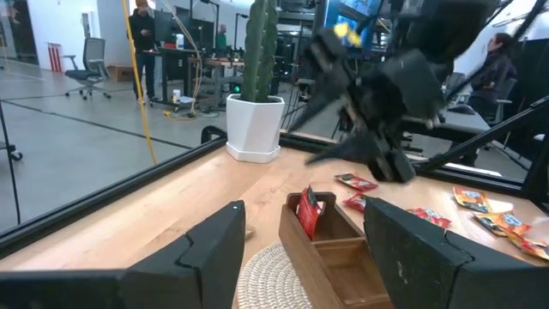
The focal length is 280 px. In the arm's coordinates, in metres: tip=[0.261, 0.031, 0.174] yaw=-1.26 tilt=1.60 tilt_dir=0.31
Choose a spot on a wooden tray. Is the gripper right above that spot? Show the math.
Wooden tray: pixel (340, 291)
Going straight down, the gripper lands: below the picture
Gap right in the picture ≈ 0.063 m
Gap up in the picture ≈ 0.097 m
Picture right, in the arm's axes = (cos(yaw), sin(yaw)) = (cos(-1.26), sin(-1.26)) = (0.306, -0.952)
Picture up, in the arm's axes = (-sin(yaw), cos(yaw)) = (0.952, 0.306)
Move = gap right × picture right + gap up × picture up = 0.063 × (0.306, -0.952) + 0.097 × (0.952, 0.306) = (0.112, -0.030) m
Target = tip + move = (0.261, 0.031) + (0.112, -0.030) = (0.373, 0.001) m
Distance to move = √(0.112² + (-0.030)²) = 0.116 m
Lined up (within 0.02 m)? 0.116 ≥ 0.02, so no
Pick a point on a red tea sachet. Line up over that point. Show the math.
Red tea sachet: pixel (355, 202)
Going straight down, the gripper lands: below the picture
Gap right in the picture ≈ 0.155 m
Gap up in the picture ≈ 0.359 m
Picture right, in the arm's axes = (cos(yaw), sin(yaw)) = (cos(-1.26), sin(-1.26)) = (0.306, -0.952)
Picture up, in the arm's axes = (-sin(yaw), cos(yaw)) = (0.952, 0.306)
Move = gap right × picture right + gap up × picture up = 0.155 × (0.306, -0.952) + 0.359 × (0.952, 0.306) = (0.389, -0.038) m
Target = tip + move = (0.261, 0.031) + (0.389, -0.038) = (0.650, -0.007) m
Distance to move = √(0.389² + (-0.038)²) = 0.391 m
Lined up to begin with (within 0.02 m)? 0.391 ≥ 0.02, so no
